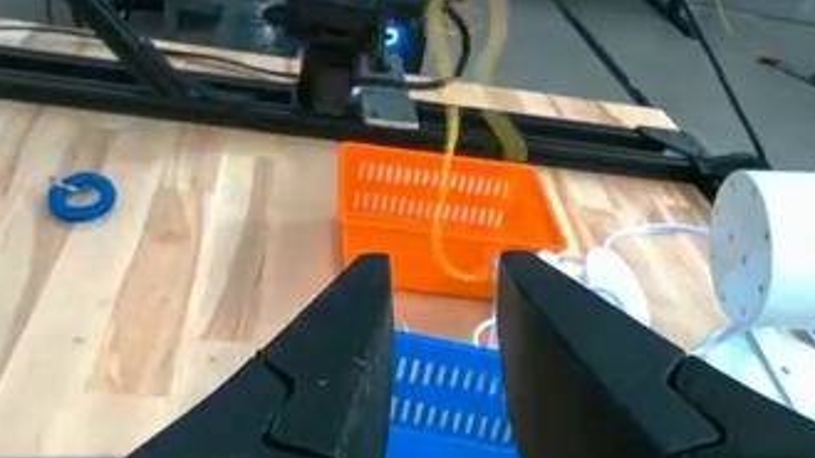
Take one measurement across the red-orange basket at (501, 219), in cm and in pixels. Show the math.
Physical size ≈ 16.6 cm
Edge pixels: (337, 211), (563, 239)
Size in the image = √((563 - 337)² + (239 - 211)²) = 228 px
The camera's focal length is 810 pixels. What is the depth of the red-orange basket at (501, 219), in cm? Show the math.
Distance from the camera = focal length × physical size / size in the image = 810 × 16.6 / 228 = 59.0 cm
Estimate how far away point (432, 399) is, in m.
0.430
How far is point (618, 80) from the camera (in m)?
3.277
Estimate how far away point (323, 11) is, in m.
0.659
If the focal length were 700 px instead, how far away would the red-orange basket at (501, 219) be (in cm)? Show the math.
Distance from the camera = focal length × physical size / size in the image = 700 × 16.6 / 228 = 51.0 cm
